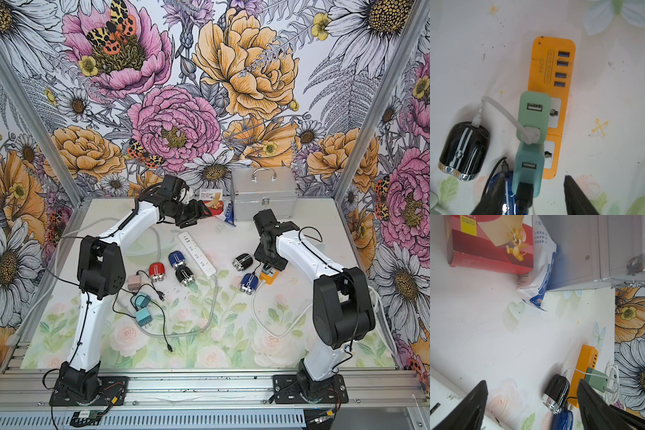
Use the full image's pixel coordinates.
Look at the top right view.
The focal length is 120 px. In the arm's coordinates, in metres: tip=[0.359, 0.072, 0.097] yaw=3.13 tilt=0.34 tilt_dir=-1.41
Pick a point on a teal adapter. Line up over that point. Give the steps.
Teal adapter: pixel (529, 160)
Where the gripper would land: (536, 172)
Gap right in the picture ≈ -0.005 m
Gap up in the picture ≈ 0.010 m
Picture right, in the arm's axes = (cos(yaw), sin(yaw)) = (cos(3.13), sin(3.13)) = (-1.000, 0.012)
Picture up, in the arm's axes = (-sin(yaw), cos(yaw)) = (-0.012, -1.000)
Move = gap right × picture right + gap up × picture up = -0.005 × (-1.000, 0.012) + 0.010 × (-0.012, -1.000) = (0.005, -0.010) m
New position = tip + move = (0.359, 0.072) + (0.005, -0.010) = (0.364, 0.062) m
Distance to move = √(0.005² + (-0.010)²) = 0.011 m
Lined up before the move (within 0.02 m)? 0.011 < 0.02, so yes
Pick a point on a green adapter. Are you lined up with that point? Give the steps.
Green adapter: pixel (534, 115)
Where the gripper would land: (536, 172)
Gap right in the picture ≈ -0.003 m
Gap up in the picture ≈ 0.044 m
Picture right, in the arm's axes = (cos(yaw), sin(yaw)) = (cos(3.13), sin(3.13)) = (-1.000, 0.012)
Picture up, in the arm's axes = (-sin(yaw), cos(yaw)) = (-0.012, -1.000)
Move = gap right × picture right + gap up × picture up = -0.003 × (-1.000, 0.012) + 0.044 × (-0.012, -1.000) = (0.002, -0.044) m
New position = tip + move = (0.359, 0.072) + (0.002, -0.044) = (0.361, 0.028) m
Distance to move = √(0.002² + (-0.044)²) = 0.044 m
Lined up (within 0.02 m)? 0.044 ≥ 0.02, so no
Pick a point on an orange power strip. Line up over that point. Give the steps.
Orange power strip: pixel (550, 64)
Where the gripper would land: (536, 172)
Gap right in the picture ≈ 0.013 m
Gap up in the picture ≈ 0.096 m
Picture right, in the arm's axes = (cos(yaw), sin(yaw)) = (cos(3.13), sin(3.13)) = (-1.000, 0.012)
Picture up, in the arm's axes = (-sin(yaw), cos(yaw)) = (-0.012, -1.000)
Move = gap right × picture right + gap up × picture up = 0.013 × (-1.000, 0.012) + 0.096 × (-0.012, -1.000) = (-0.014, -0.096) m
New position = tip + move = (0.359, 0.072) + (-0.014, -0.096) = (0.345, -0.024) m
Distance to move = √((-0.014)² + (-0.096)²) = 0.097 m
Lined up before the move (within 0.02 m)? 0.097 ≥ 0.02, so no
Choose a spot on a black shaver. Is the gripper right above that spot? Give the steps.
Black shaver: pixel (464, 150)
Where the gripper would land: (536, 172)
Gap right in the picture ≈ -0.099 m
Gap up in the picture ≈ -0.007 m (as if seen from straight overhead; perspective puts the point's pixel above the landing spot)
Picture right, in the arm's axes = (cos(yaw), sin(yaw)) = (cos(3.13), sin(3.13)) = (-1.000, 0.012)
Picture up, in the arm's axes = (-sin(yaw), cos(yaw)) = (-0.012, -1.000)
Move = gap right × picture right + gap up × picture up = -0.099 × (-1.000, 0.012) + (-0.007) × (-0.012, -1.000) = (0.099, 0.006) m
New position = tip + move = (0.359, 0.072) + (0.099, 0.006) = (0.458, 0.078) m
Distance to move = √(0.099² + 0.006²) = 0.099 m
Lined up (within 0.02 m)? 0.099 ≥ 0.02, so no
